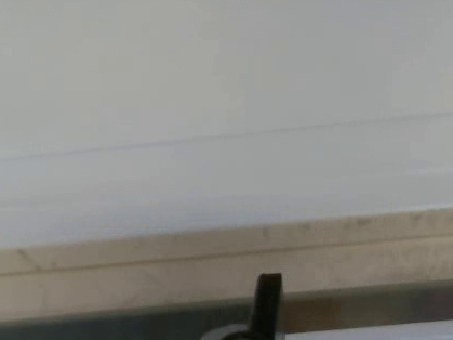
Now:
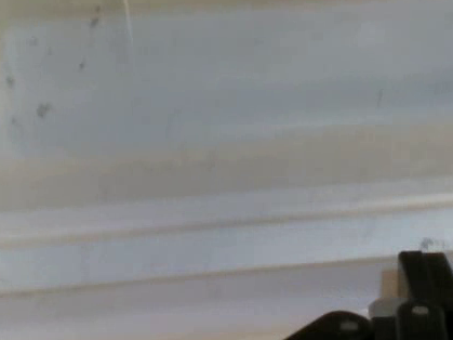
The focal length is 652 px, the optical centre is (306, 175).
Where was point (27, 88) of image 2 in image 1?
out of view
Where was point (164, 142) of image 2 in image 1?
out of view
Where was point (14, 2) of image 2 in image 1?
out of view
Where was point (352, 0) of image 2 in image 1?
out of view
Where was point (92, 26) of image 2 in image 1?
out of view
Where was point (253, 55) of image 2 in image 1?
out of view
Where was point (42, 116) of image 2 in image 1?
out of view
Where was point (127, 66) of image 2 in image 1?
out of view
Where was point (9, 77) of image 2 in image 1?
out of view
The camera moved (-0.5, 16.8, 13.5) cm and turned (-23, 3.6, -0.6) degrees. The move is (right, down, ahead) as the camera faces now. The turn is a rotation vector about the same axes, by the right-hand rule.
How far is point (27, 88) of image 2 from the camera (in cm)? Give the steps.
In image 1: out of view, so can't triangulate
Estimated depth ≈ 36.2 cm
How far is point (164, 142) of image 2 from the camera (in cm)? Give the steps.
In image 1: out of view, so can't triangulate
Estimated depth ≈ 35.1 cm
